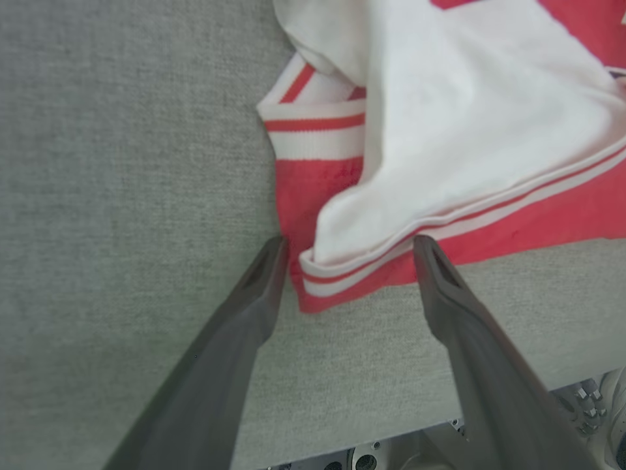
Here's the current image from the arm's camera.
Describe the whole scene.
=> A crumpled red and white piece of clothing with striped trim lies on a grey fabric-covered surface. Two dark gripper fingers reach in from the bottom of the view, with their tips around a lower corner of the cloth. Some metallic parts are visible past the edge of the surface at the bottom right.
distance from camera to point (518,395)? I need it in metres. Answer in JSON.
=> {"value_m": 0.056}
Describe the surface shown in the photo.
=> It is a flat surface covered in plain grey woven fabric.
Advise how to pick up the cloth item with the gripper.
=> Close the fingers gently on a folded edge or corner of the cloth, then lift slowly so that it doesn't slip out.
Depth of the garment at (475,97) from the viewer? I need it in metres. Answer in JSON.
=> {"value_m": 0.099}
